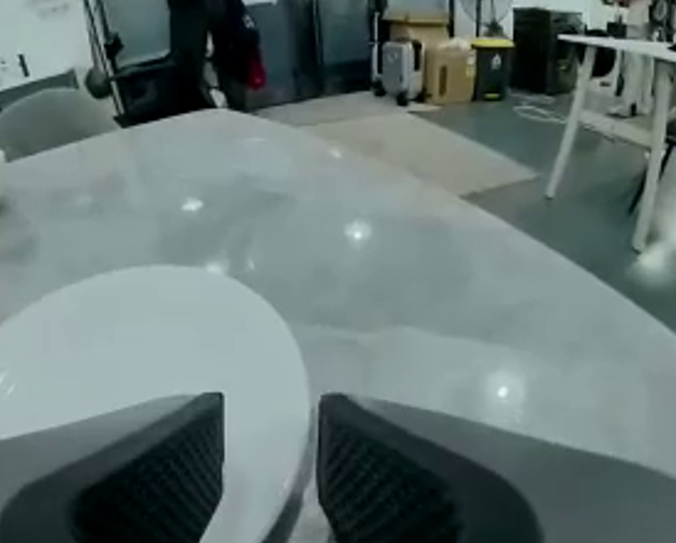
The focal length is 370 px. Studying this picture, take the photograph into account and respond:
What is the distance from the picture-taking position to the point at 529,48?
3138mm

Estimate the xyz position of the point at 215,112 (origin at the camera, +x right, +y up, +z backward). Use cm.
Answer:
(-16.8, 22.3, -46.8)

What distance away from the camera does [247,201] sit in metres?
0.259

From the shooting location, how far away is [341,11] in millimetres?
2944

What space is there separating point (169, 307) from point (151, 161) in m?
0.235

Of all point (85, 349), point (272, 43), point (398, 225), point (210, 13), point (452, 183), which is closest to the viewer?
point (85, 349)

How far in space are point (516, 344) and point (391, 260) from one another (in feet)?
0.250

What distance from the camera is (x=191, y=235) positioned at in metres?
0.225

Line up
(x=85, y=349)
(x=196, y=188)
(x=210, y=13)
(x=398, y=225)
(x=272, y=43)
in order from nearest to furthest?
(x=85, y=349) < (x=398, y=225) < (x=196, y=188) < (x=210, y=13) < (x=272, y=43)

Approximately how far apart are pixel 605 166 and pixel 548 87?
171.7 centimetres

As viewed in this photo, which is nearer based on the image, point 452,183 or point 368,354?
point 368,354

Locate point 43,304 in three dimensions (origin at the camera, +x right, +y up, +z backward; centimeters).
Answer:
(-14.5, -2.2, -15.2)

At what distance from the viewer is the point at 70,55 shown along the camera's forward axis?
195.2 cm

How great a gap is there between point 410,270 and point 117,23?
311.8 centimetres

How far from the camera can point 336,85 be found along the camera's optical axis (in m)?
3.346

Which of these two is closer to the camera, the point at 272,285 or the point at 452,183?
the point at 272,285

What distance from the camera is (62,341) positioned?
5.80 inches

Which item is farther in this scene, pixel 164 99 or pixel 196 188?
pixel 164 99

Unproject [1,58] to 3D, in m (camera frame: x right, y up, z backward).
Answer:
(-2.374, 1.474, -1.693)

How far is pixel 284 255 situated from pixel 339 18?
3.612 metres

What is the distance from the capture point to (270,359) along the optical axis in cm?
14.5

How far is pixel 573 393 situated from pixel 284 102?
3.536 m

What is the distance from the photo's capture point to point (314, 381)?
146 millimetres
